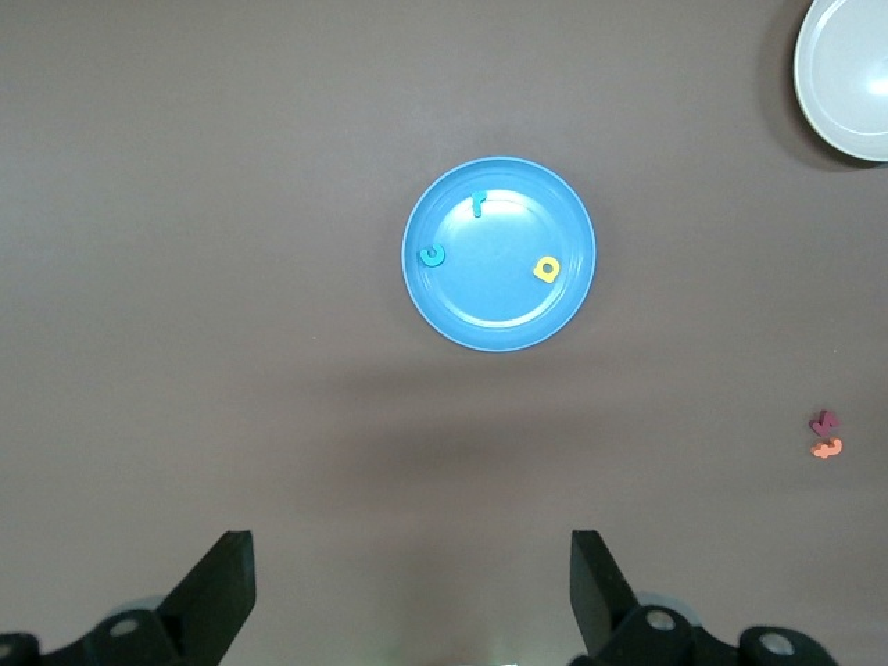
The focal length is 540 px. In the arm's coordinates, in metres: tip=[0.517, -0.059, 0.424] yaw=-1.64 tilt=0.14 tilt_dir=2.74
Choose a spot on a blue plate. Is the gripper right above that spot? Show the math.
Blue plate: pixel (497, 253)
Where the gripper would land: (456, 312)
Offset right in the picture ≈ 0.044 m
Offset up in the picture ≈ 0.061 m
Picture right, in the arm's axes = (cos(yaw), sin(yaw)) = (cos(-1.64), sin(-1.64)) = (-0.069, -0.998)
Picture up, in the arm's axes = (-sin(yaw), cos(yaw)) = (0.998, -0.069)
Move = offset right × picture right + offset up × picture up = 0.044 × (-0.069, -0.998) + 0.061 × (0.998, -0.069) = (0.058, -0.048) m
Goal = tip + move = (0.517, -0.059) + (0.058, -0.048) = (0.575, -0.107) m
Distance to move = √(0.058² + (-0.048)²) = 0.075 m
Lined up (within 0.02 m)? 0.075 ≥ 0.02, so no
